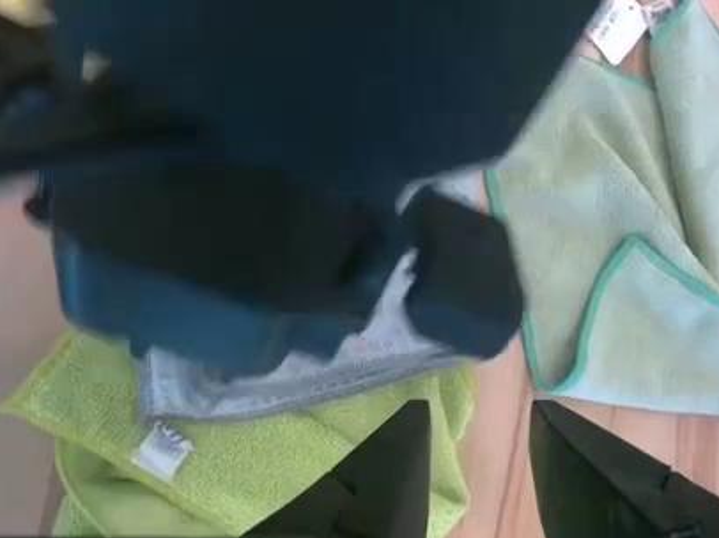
Query: Estimate depth: the lime green towel at pixel (259, 459).
(1) 7 cm
(2) 3 cm
(3) 14 cm
(4) 28 cm
Result: 4
Query: Quick check: the white tag at pixel (165, 448) wider than 3.8 cm?
(1) Yes
(2) No
Result: 2
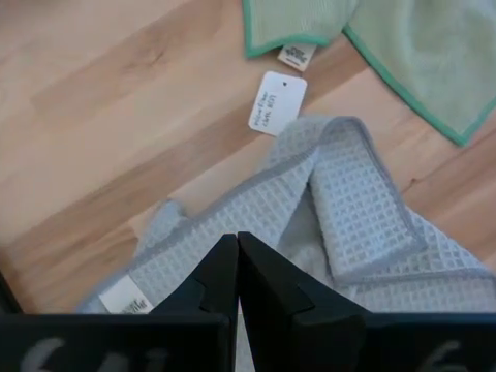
Query: Estimate depth: the white tag at pixel (279, 98).
(1) 18 cm
(2) 41 cm
(3) 27 cm
Result: 3
